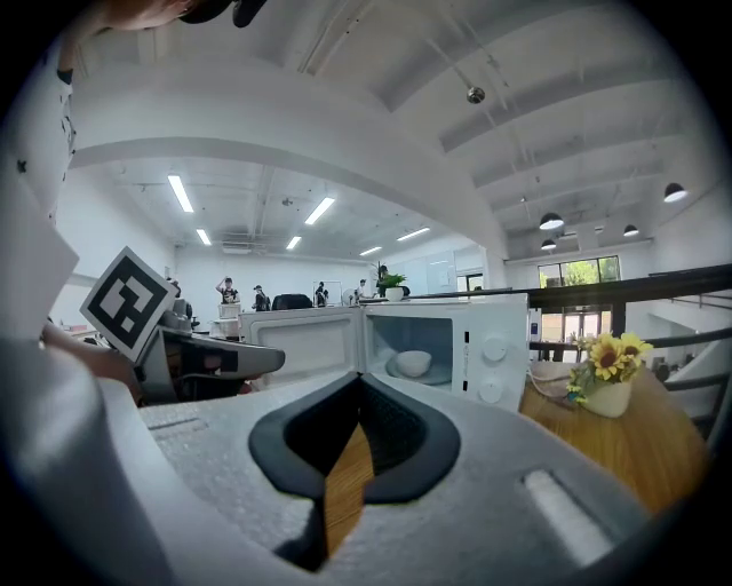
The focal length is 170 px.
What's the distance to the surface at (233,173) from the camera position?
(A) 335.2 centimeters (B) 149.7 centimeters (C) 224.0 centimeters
(C)
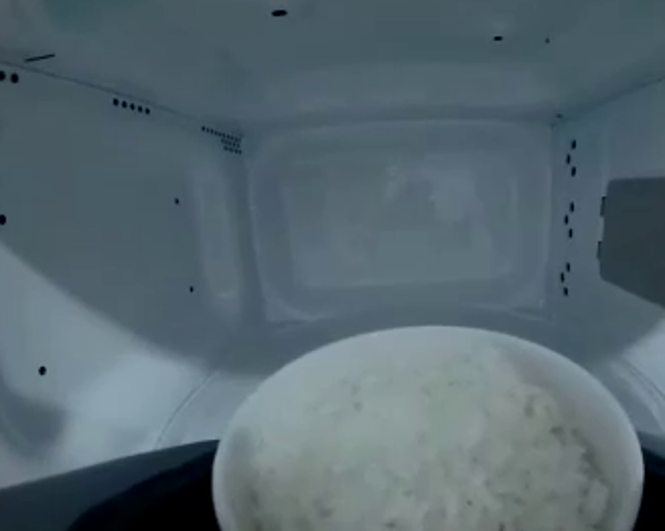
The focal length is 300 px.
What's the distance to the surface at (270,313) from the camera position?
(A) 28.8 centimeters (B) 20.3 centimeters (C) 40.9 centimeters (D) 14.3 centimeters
(A)
